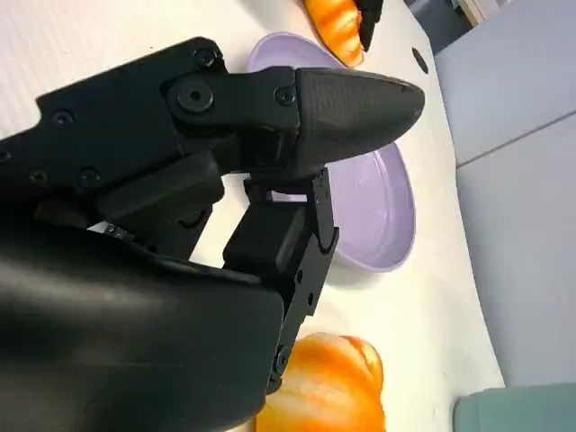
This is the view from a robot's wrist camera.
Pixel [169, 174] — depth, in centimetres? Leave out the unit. 6.8
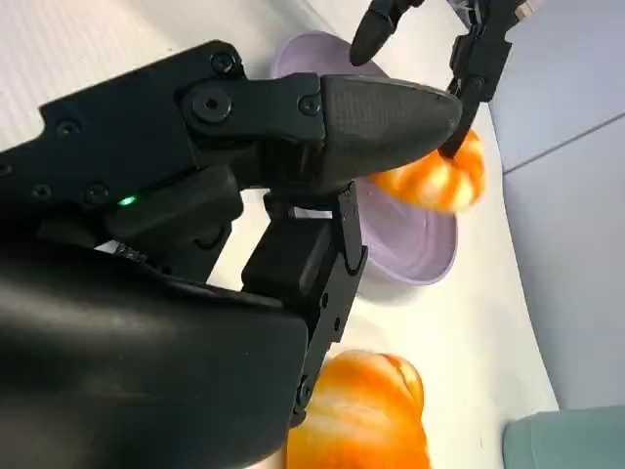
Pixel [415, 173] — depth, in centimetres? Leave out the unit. 24.0
